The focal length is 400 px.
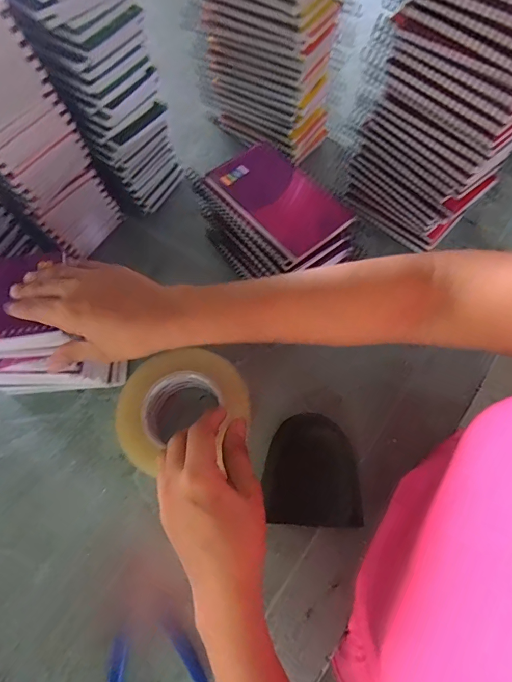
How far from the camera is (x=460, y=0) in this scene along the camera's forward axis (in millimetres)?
309

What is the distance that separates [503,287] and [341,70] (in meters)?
0.43

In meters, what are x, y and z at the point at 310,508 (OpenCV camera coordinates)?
(0.051, 0.158, 0.383)

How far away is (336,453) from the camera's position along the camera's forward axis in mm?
404

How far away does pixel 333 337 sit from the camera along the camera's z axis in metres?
0.31

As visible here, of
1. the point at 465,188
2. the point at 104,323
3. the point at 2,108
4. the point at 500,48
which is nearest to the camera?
the point at 104,323

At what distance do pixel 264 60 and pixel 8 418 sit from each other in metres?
0.51

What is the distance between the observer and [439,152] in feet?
1.34

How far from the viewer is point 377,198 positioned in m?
0.51

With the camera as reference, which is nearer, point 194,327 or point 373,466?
point 194,327

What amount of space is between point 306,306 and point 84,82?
31.8cm

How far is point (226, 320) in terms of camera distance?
29.7 cm

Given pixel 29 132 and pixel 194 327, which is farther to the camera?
pixel 29 132

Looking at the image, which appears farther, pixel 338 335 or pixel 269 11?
pixel 269 11

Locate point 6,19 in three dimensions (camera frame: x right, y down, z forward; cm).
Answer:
(-19.6, -25.2, 31.0)

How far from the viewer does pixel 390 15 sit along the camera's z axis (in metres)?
0.36

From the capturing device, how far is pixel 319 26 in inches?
19.51

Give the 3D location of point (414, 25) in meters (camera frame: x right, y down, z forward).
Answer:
(0.142, -0.282, 0.355)

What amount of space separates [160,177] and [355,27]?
30.2cm

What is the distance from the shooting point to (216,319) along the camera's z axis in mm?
297

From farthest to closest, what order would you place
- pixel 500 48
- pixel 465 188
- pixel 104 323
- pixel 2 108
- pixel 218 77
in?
pixel 218 77, pixel 465 188, pixel 2 108, pixel 500 48, pixel 104 323

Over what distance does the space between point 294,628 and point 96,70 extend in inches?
21.85

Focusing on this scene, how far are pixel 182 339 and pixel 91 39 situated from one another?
301 mm
